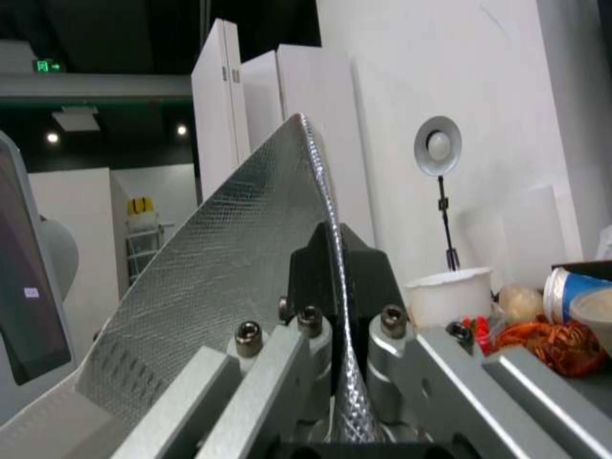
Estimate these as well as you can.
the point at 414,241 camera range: 134.0 cm
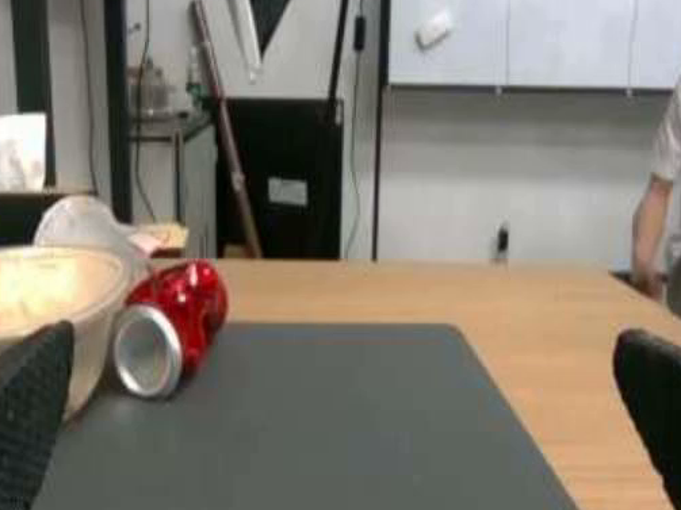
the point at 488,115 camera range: 296.7 cm
